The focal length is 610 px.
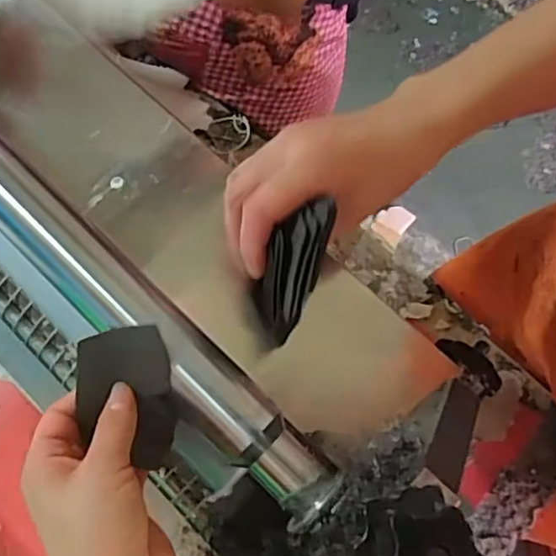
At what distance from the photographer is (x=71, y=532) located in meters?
0.266

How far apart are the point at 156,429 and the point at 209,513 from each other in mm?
75

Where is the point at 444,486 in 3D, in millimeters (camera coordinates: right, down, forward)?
(70, 91, 279)

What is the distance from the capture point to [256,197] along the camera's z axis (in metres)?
0.320

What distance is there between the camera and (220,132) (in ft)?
2.111

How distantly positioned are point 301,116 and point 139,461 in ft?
1.490

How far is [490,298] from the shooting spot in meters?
0.635

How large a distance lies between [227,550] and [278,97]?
17.62 inches

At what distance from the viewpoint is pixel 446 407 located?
1.140ft

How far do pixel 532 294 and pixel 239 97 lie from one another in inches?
13.34

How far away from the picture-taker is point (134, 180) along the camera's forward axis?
408 millimetres

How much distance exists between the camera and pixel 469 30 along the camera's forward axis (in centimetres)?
159.5

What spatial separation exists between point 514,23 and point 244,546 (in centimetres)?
35.1

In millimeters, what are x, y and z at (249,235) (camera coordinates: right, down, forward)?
(-17, -22, 326)

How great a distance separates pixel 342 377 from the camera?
973 millimetres

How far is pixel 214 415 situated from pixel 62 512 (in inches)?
3.69

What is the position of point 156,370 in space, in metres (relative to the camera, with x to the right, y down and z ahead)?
(-0.068, 0.051, 0.330)

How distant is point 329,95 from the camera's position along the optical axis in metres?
0.695
